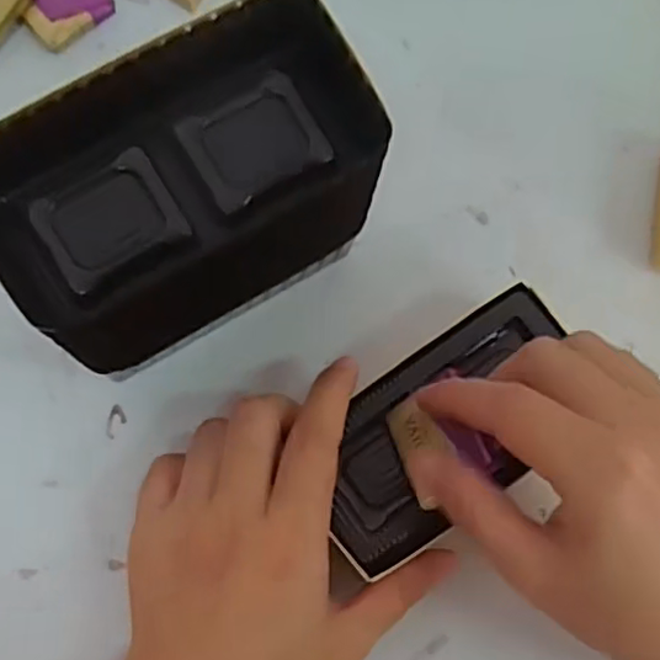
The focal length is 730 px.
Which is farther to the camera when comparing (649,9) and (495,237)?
(649,9)

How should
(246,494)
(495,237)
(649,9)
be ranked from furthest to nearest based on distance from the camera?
(649,9) > (495,237) > (246,494)

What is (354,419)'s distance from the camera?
0.263 meters

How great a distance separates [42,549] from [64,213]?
125 millimetres

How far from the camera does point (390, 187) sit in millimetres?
317

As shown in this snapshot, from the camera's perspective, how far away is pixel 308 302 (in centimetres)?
30.3

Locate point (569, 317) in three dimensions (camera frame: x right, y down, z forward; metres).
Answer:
(0.101, -0.002, 0.307)

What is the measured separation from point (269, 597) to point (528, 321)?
13.8 cm

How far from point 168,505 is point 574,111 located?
0.239m

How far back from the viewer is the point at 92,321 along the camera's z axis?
22.6 cm

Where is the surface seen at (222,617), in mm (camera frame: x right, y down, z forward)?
(-34, 92, 218)

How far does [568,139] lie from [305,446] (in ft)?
0.614

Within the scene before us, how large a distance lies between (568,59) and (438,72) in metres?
0.059

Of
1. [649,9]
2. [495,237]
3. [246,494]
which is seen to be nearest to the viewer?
[246,494]

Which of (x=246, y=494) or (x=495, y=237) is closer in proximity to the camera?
(x=246, y=494)

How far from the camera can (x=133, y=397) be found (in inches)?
11.29

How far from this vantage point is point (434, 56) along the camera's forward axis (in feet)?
1.090

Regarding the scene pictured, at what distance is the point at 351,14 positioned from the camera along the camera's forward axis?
33.3 cm

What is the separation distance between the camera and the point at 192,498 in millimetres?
241

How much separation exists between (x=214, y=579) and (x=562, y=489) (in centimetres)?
11.1

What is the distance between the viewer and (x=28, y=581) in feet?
0.866

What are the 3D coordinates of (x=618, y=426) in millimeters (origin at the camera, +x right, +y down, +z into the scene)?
(81, 29, 198)
